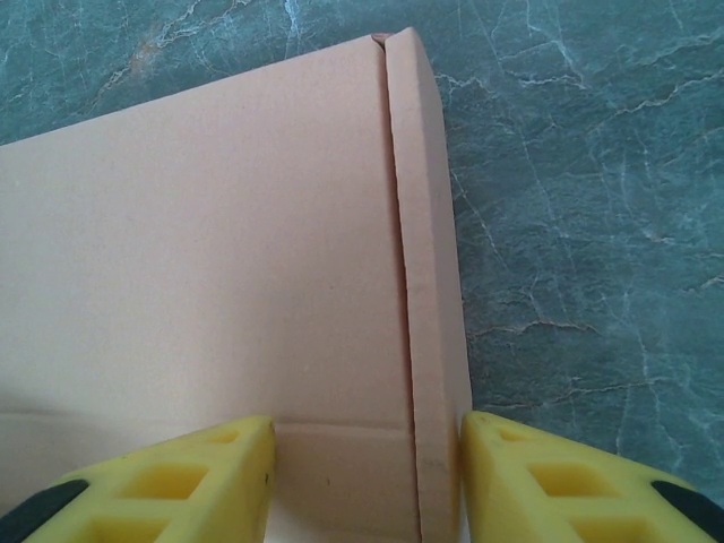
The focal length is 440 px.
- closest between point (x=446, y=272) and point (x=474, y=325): Point (x=446, y=272).
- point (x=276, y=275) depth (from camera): 3.7 inches.
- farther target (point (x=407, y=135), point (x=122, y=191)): Point (x=122, y=191).
